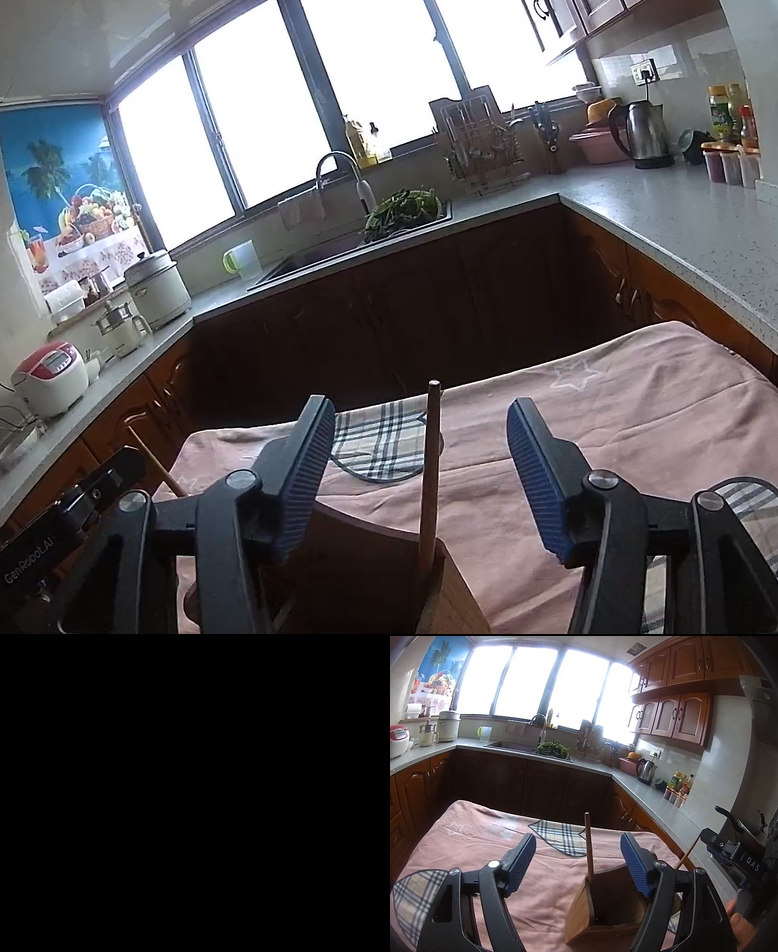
Q: is the camera less than 6 centimetres away from the holder located at column 446, row 616
Write 1 for yes and 0 for no.
A: 0
Q: is the camera less than 50 centimetres away from the surface at column 623, row 241
Write 1 for yes and 0 for no.
A: 0
Q: is the camera less than 200 centimetres away from the surface at column 603, row 130
Write 1 for yes and 0 for no.
A: 1
